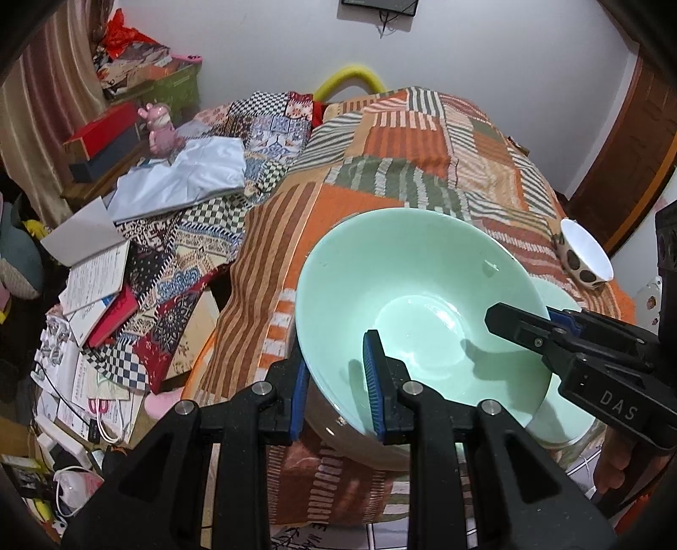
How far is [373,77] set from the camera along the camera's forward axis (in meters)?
1.206

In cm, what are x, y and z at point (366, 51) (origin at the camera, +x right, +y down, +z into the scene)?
(15.7, -127.6, 108.6)

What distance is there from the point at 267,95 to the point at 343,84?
699 millimetres

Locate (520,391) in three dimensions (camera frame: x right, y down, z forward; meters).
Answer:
(0.100, 0.065, 0.107)

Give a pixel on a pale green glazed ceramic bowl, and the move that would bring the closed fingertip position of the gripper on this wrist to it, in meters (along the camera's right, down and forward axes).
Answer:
[418, 313], offset (0.053, -0.008, 0.036)

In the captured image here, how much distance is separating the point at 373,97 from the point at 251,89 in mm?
991

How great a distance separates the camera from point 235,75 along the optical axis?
1167 mm

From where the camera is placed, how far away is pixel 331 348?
124 millimetres

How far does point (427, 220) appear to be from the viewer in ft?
0.532

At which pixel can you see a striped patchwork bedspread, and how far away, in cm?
[405, 169], 40.7 cm

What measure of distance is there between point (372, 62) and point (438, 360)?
5.347 feet

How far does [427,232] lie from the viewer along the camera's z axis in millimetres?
165

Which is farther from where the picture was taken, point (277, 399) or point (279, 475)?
point (279, 475)

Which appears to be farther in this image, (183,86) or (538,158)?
(538,158)

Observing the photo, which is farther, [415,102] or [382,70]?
[382,70]

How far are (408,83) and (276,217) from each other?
1519 mm

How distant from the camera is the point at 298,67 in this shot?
3.854 feet

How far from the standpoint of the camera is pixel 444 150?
0.471 meters

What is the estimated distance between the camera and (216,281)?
36.7cm
